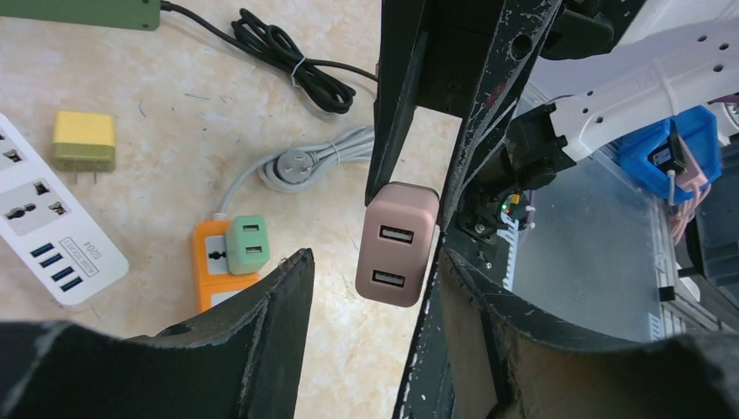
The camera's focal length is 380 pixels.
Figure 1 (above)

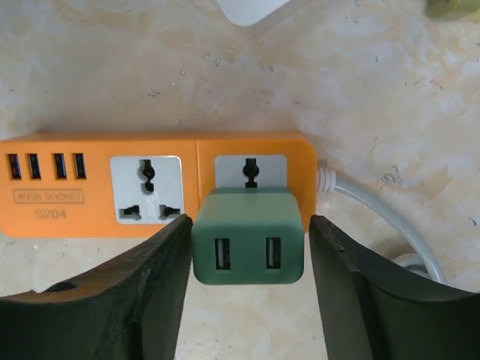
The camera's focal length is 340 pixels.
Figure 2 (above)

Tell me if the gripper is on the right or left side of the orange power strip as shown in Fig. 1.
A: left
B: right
B
